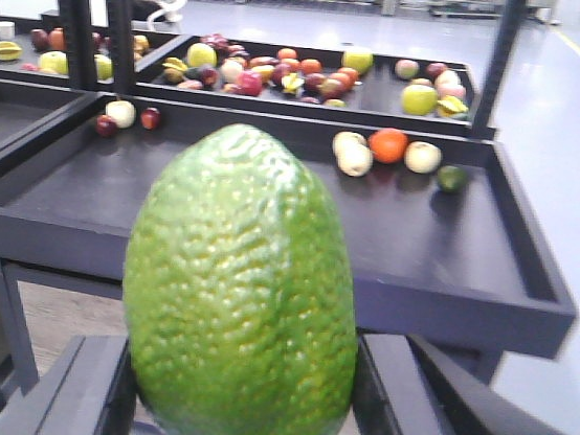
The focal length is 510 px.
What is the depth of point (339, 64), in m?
2.148
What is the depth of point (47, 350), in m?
1.292
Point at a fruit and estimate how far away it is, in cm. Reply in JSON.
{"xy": [387, 143], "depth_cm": 135.4}
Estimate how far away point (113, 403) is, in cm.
9.4
